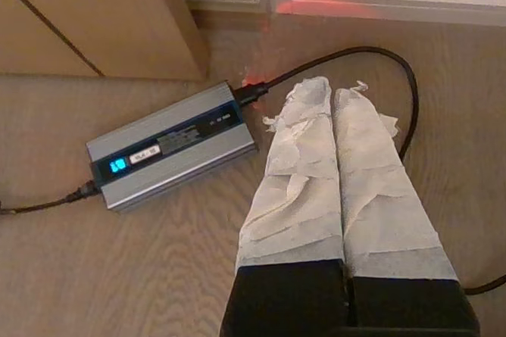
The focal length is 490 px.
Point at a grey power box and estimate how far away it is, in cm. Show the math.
Location: (152, 154)
Edges: (95, 181), (240, 113)
Apparent span = √((240 − 95)² + (181 − 113)²) = 160 px
Physical span ≈ 22.0 cm
Distance = focal length × physical span / apparent span = 490 × 22.0 / 160 = 67.4 cm
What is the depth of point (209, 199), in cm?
72.0
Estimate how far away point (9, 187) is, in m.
0.740
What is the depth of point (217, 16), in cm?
78.2
